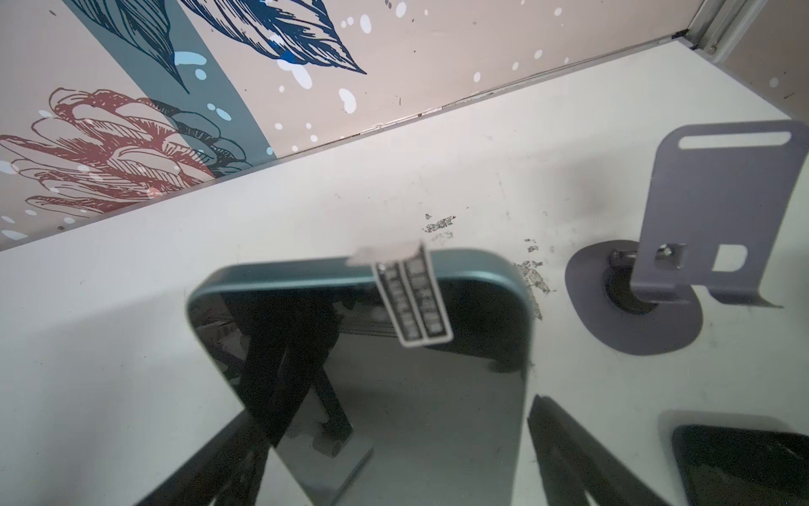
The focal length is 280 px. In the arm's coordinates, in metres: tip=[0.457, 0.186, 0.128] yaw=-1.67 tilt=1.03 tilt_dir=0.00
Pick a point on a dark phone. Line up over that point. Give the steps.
Dark phone: at (740, 466)
Spot straight below the gripper: (399, 410)
Offset right in the picture ≈ 0.167 m
Offset up in the picture ≈ -0.022 m
Picture right, in the arm's axes = (cos(yaw), sin(yaw)) = (cos(-1.67), sin(-1.67)) = (-0.099, -0.995)
Picture up, in the arm's axes = (-sin(yaw), cos(yaw)) = (0.995, -0.099)
Move = offset right * picture right + offset up * picture up = 0.167 * (-0.099, -0.995) + (-0.022) * (0.995, -0.099) = (-0.038, -0.164) m
New position = tip + move = (0.457, 0.186) + (-0.038, -0.164) = (0.419, 0.022) m
Length of the move = sqrt((-0.038)^2 + (-0.164)^2) = 0.168 m
Already lined up (within 0.02 m)? 0.168 >= 0.02, so no
